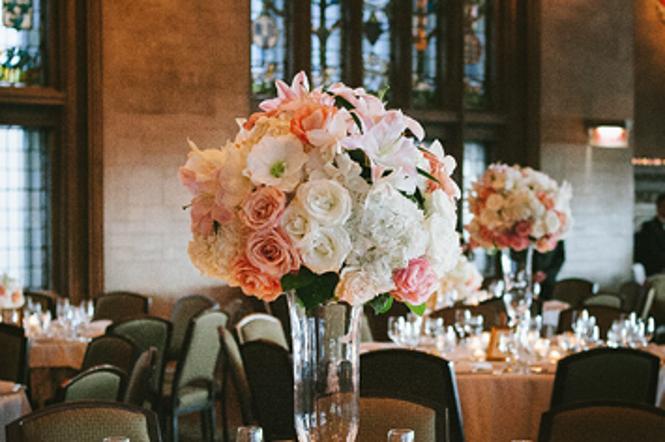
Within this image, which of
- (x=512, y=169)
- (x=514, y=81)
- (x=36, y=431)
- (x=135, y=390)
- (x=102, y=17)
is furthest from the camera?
(x=514, y=81)

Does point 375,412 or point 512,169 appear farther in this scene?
point 512,169

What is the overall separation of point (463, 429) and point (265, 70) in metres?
6.82

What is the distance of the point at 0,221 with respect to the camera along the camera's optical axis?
10.9 meters

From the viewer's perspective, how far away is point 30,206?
1104 cm

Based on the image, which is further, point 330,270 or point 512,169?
point 512,169

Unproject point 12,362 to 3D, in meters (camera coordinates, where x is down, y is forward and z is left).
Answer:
(0.76, 6.89, 1.72)

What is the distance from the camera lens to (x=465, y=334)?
7.14 m

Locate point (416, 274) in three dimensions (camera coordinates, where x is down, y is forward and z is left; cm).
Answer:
(12, 277, -19)

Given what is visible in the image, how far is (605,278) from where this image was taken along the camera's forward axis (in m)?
14.0

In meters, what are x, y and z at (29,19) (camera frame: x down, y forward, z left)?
(-1.70, 10.98, 2.57)

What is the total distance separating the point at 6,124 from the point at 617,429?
8.06m

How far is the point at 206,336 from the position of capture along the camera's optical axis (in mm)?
7819

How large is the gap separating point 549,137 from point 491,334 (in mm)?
7229

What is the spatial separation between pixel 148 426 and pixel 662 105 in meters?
15.4

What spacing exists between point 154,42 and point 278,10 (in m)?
1.70

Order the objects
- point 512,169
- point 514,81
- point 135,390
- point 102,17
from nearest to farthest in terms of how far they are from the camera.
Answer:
point 135,390, point 512,169, point 102,17, point 514,81

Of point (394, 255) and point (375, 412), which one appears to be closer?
point (394, 255)

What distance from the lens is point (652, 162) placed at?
56.0ft

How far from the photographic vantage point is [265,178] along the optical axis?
2.66 meters

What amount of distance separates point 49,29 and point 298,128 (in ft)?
28.9

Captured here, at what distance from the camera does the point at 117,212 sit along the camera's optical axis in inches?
428

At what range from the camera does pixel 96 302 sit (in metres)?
9.96
